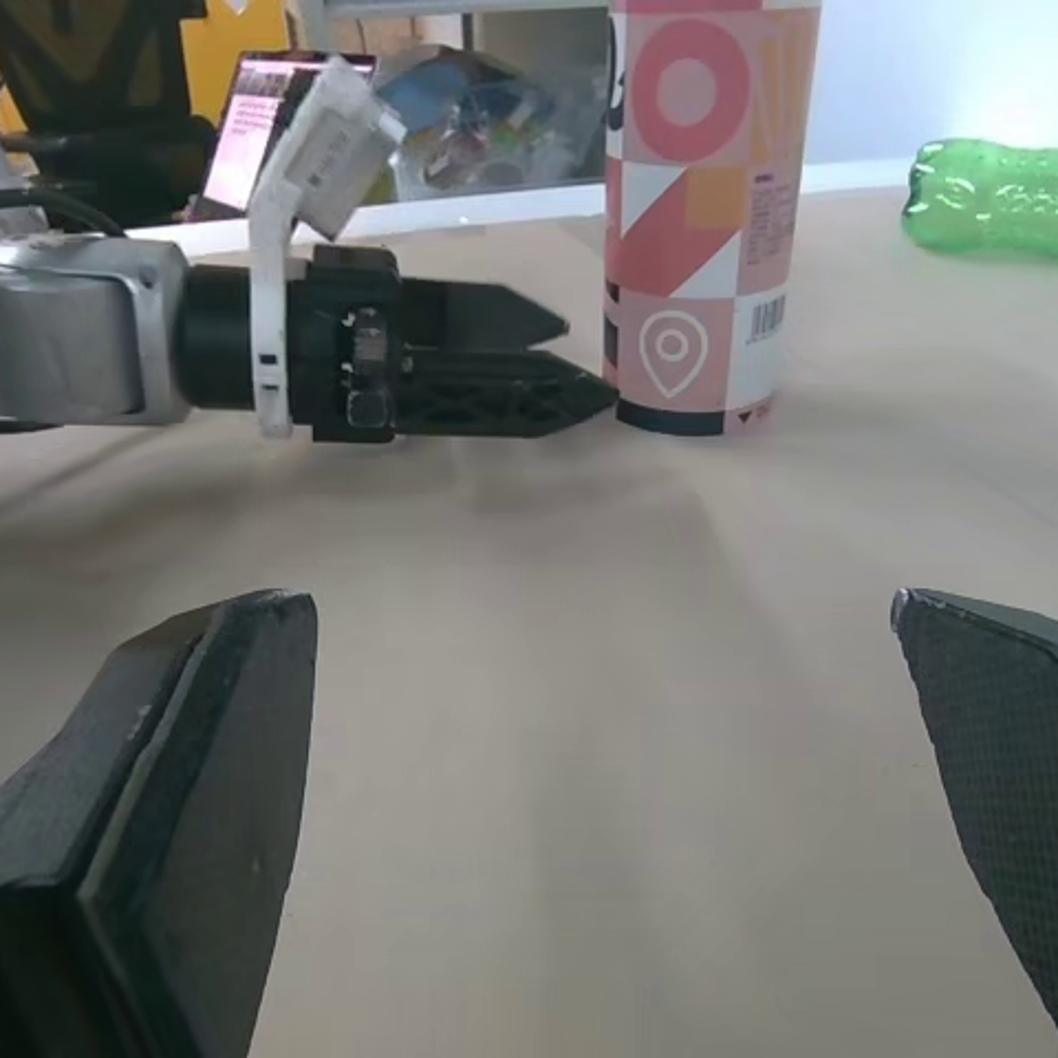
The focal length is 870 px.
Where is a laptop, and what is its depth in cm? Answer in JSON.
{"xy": [270, 78], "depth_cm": 101.4}
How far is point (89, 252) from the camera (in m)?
0.280
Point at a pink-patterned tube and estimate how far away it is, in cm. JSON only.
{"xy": [710, 76], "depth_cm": 26.0}
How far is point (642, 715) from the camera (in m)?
0.208
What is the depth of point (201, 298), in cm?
28.8
